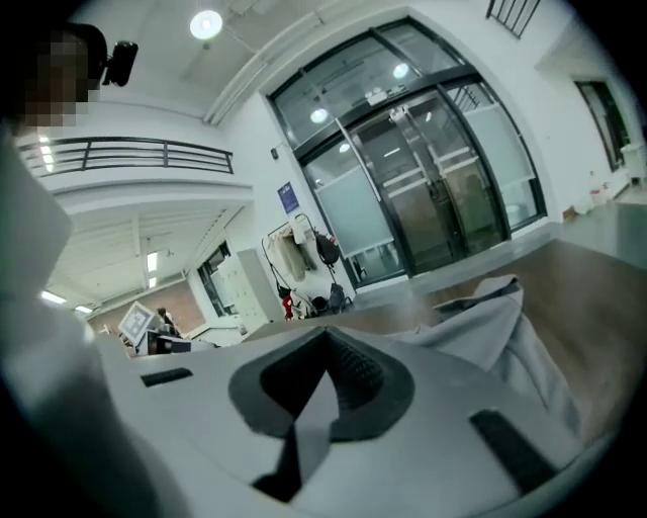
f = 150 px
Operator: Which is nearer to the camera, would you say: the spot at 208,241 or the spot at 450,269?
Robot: spot at 450,269
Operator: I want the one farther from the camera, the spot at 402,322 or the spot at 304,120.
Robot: spot at 304,120
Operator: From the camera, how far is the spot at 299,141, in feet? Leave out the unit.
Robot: 7.8
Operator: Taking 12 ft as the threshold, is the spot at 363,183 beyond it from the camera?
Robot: no
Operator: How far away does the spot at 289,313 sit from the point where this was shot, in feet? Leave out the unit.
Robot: 7.6
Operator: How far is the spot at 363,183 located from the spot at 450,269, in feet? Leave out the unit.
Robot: 5.7
